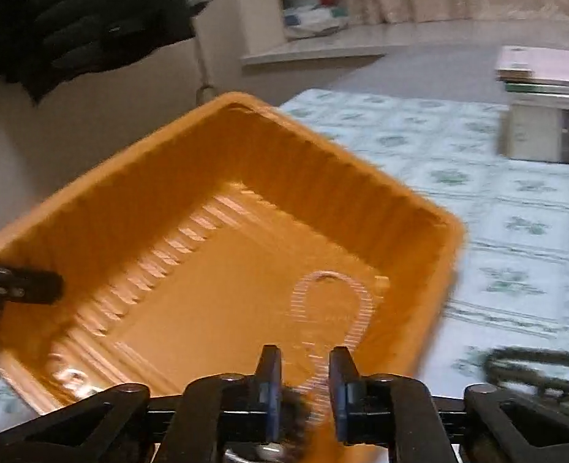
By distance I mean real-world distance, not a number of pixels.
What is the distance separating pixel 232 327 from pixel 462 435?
0.211 metres

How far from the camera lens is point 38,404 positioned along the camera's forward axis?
0.542ft

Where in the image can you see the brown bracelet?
(286, 427)

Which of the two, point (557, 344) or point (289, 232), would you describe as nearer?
point (557, 344)

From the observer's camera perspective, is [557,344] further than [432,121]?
No

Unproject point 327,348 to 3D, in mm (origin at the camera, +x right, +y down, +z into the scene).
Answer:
(27, 74, 285)

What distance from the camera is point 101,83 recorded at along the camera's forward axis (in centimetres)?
139.1

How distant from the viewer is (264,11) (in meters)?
1.751

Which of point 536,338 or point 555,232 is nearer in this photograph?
point 536,338

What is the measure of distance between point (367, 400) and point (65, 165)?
149.7 centimetres

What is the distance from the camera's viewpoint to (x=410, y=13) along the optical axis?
6.402 ft

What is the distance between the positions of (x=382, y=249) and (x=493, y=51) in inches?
37.25

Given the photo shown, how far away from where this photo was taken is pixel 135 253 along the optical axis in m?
0.288

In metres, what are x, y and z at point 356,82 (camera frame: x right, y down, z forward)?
(0.141, -0.296, 0.869)

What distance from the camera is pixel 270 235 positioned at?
338 millimetres

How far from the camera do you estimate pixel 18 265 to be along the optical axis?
0.212 meters

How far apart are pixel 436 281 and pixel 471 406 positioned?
0.201m

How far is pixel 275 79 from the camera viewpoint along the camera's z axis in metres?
1.725
